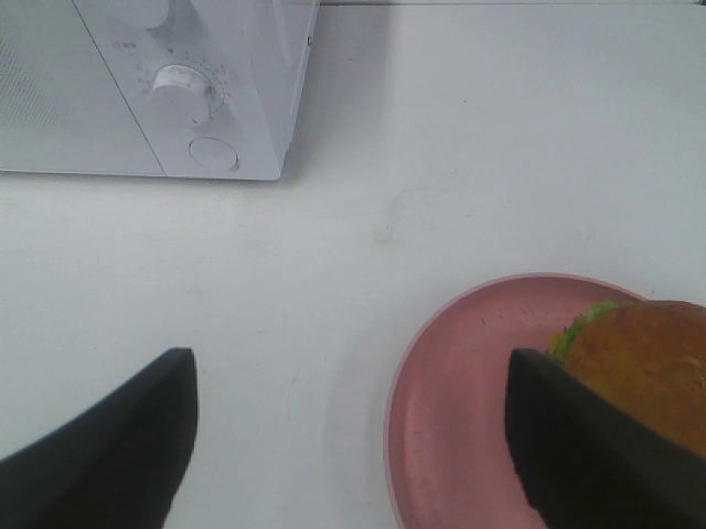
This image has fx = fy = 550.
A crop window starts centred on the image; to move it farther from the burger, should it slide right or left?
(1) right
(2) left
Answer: 2
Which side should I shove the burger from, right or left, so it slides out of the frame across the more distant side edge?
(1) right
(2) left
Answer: 1
